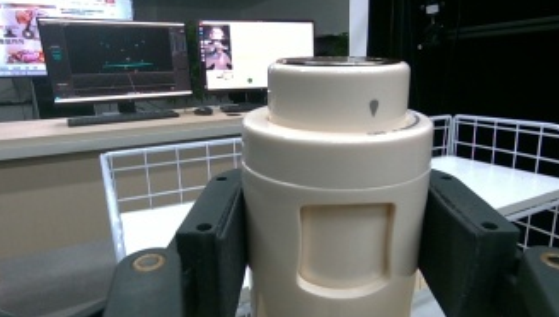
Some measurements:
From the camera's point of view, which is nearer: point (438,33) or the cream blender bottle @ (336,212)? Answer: the cream blender bottle @ (336,212)
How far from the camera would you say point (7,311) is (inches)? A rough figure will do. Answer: 61 inches
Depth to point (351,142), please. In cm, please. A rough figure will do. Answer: 7 centimeters
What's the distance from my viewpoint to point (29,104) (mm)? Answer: 3797 millimeters
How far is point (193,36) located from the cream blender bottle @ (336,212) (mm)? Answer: 1895 millimeters
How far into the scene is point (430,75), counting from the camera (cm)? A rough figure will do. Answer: 138 centimeters
